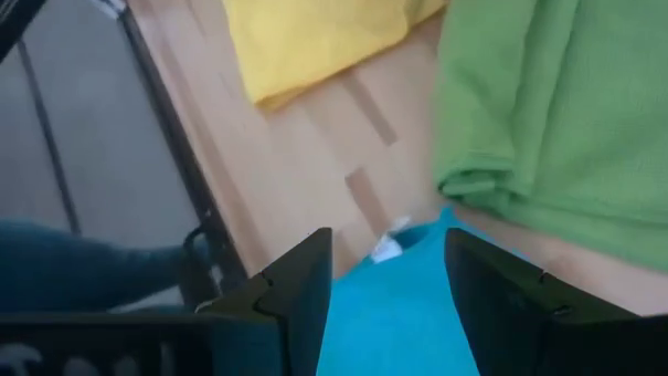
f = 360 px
1. Should the camera swing left or right to carry the green towel at [570, 95] away from the centre of the view?
left
2. With sorted(objs, key=lambda o: o.x), would the green towel at [570, 95] appear after or before a detection at the image's centre column?
after
